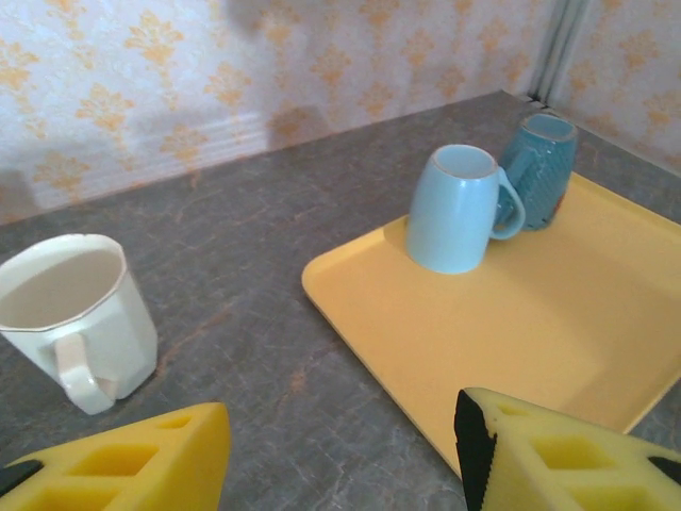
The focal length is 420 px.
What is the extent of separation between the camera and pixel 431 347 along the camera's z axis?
0.351 meters

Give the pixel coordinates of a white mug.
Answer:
(75,314)

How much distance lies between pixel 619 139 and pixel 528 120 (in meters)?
0.380

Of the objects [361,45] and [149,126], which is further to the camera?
[361,45]

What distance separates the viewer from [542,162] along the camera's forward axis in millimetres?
407

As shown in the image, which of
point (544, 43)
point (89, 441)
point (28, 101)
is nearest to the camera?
point (89, 441)

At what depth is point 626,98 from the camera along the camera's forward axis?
65.1 cm

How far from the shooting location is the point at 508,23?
65.8 centimetres

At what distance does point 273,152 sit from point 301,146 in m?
0.042

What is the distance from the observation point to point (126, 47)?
0.444 meters

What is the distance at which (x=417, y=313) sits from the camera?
1.240 feet

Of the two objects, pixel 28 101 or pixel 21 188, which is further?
pixel 21 188

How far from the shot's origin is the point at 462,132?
24.64 inches

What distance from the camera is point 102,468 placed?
7.2cm

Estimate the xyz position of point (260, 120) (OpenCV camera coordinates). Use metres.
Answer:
(-0.101, -0.183, 0.564)

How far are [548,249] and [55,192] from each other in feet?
1.857

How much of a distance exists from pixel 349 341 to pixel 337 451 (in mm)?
87

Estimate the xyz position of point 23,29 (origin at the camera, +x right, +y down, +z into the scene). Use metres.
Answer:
(-0.299, -0.218, 0.399)
